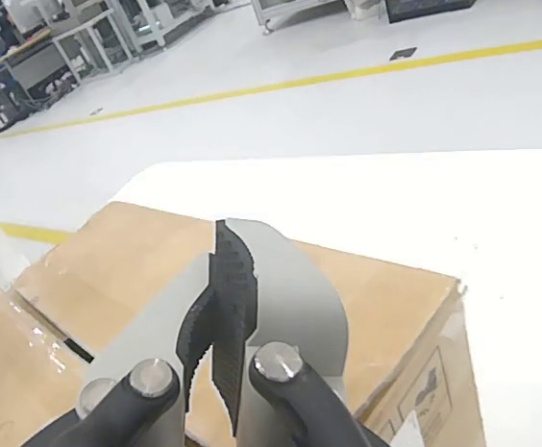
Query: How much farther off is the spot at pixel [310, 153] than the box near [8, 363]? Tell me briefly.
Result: Estimated 1.7 m.
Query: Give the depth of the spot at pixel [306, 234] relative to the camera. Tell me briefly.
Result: 0.5 m from the camera.
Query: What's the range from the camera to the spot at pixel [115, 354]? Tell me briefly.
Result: Depth: 0.1 m.
